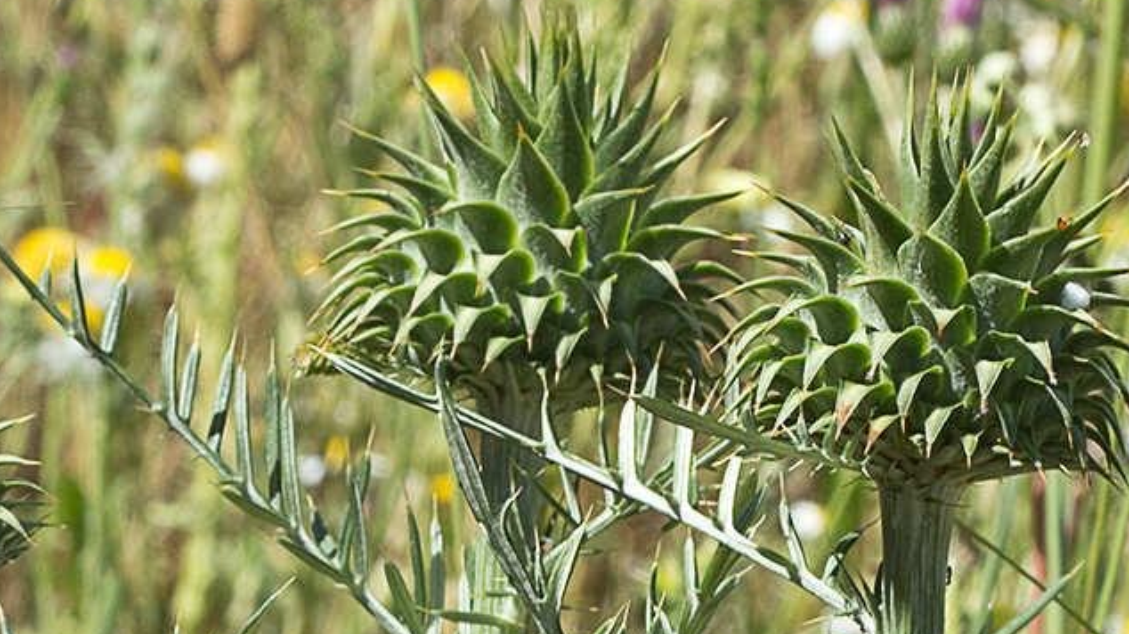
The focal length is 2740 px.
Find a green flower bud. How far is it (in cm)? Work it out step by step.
Pixel: (941, 319)
Edge pixels: (727, 376), (1122, 269)
Size in pixels = sqrt((1122 - 727)^2 + (376 - 269)^2) = 409 px
Physical size ≈ 5.5 cm
Depth = focal length * physical size / size in pixels = 2740 * 5.5 / 409 = 36.8 cm
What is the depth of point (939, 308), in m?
0.36
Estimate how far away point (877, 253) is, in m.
0.37
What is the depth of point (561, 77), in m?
0.40
